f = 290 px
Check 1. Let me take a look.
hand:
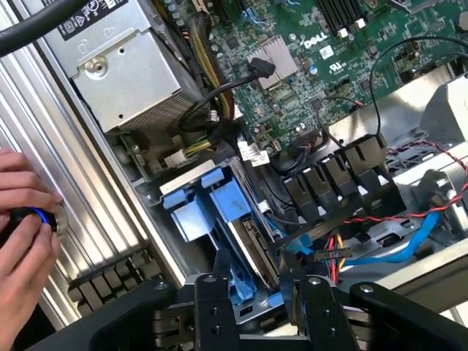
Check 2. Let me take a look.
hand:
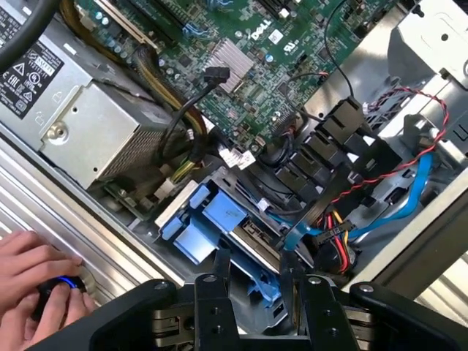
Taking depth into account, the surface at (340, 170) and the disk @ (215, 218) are 96 mm apart.
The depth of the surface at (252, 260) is 260 mm.
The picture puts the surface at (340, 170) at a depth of 199 mm.
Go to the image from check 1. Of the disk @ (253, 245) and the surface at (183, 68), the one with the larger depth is the surface at (183, 68).
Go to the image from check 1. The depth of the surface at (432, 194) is 225 mm.
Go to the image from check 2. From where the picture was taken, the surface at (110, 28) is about 325 mm away.
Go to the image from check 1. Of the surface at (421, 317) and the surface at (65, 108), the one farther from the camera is the surface at (65, 108).
